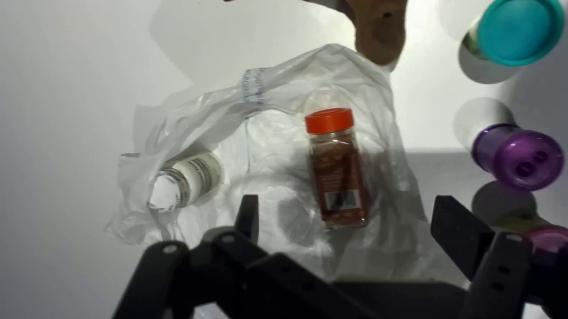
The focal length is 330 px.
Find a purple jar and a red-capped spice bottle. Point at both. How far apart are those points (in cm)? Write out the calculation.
Purple jar: pixel (517, 157), depth ~ 23.8 cm
Red-capped spice bottle: pixel (339, 177), depth ~ 28.6 cm
Difference across the image ~ 12.3 cm
Depth difference = 28.6 - 23.8 = 4.8 cm
Total distance = sqrt(difference across the image**2 + depth difference**2) = sqrt(12.3**2 + 4.8**2) = 13.2 cm
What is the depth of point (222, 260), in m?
0.11
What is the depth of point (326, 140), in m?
0.28
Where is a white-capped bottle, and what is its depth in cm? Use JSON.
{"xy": [197, 174], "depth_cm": 30.9}
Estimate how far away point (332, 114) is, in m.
0.28
